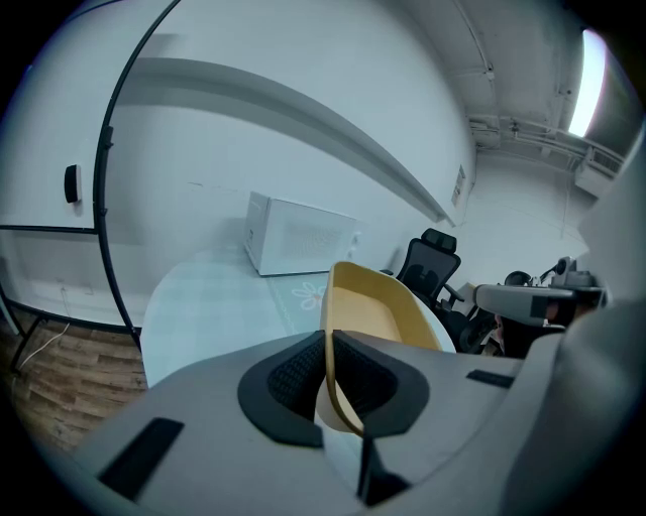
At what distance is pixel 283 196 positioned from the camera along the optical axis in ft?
2.558

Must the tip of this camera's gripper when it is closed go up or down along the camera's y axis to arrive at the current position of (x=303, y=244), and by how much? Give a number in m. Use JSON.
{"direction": "up", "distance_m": 0.095}

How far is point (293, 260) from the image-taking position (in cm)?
51.4

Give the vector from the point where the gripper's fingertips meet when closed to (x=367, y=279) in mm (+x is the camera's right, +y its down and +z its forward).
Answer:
(49, -23, 86)

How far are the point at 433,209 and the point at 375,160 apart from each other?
4.344 ft

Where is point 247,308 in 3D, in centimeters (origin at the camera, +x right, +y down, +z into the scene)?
(-18.8, 12.8, 33.9)

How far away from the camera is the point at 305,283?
529mm

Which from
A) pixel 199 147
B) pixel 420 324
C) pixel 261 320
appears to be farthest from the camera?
pixel 199 147

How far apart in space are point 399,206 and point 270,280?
1.355 metres

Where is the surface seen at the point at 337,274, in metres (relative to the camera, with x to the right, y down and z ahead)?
(0.016, 0.022, 0.184)

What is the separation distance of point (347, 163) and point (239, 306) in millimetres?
977

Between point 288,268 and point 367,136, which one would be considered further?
point 367,136

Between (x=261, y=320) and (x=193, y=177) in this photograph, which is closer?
(x=261, y=320)

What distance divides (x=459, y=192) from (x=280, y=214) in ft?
8.847

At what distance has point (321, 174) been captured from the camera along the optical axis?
836mm

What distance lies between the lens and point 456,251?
2180 mm

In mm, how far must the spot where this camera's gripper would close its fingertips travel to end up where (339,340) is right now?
14

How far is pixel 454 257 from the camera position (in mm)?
1161

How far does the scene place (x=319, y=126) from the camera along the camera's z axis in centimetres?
69.5

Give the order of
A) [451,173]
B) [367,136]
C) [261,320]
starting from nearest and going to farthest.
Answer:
[261,320] → [367,136] → [451,173]

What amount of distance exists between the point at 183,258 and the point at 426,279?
1829mm

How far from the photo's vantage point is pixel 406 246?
1.711 meters

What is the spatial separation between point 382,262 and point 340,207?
84.9 centimetres

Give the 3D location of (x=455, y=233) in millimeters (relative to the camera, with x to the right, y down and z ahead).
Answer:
(2370, -425, 2248)

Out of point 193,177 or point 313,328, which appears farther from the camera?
point 193,177

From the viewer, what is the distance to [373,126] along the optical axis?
69.3 cm

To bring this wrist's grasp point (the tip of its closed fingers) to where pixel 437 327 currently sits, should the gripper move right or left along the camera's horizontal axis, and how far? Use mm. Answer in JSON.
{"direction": "right", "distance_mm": 424}
